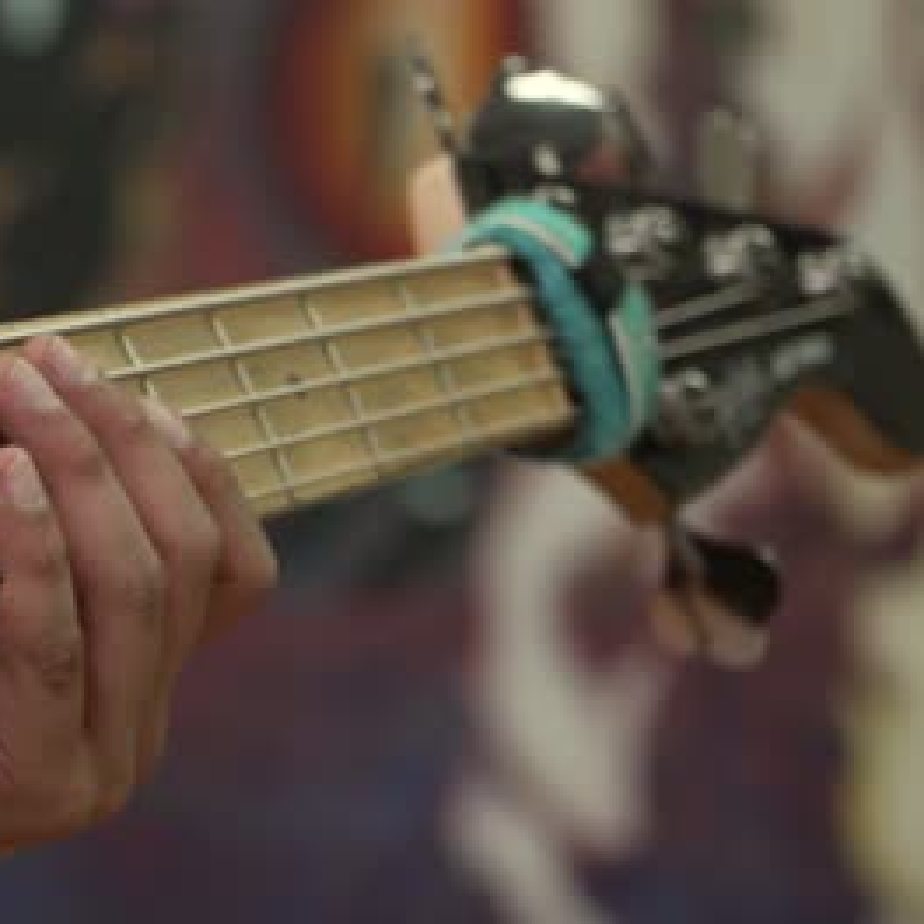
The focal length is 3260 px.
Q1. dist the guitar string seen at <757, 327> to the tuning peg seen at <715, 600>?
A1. around 7.9cm

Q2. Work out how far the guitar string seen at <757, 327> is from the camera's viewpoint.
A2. around 92.3cm

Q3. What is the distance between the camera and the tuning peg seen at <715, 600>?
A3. around 92.9cm

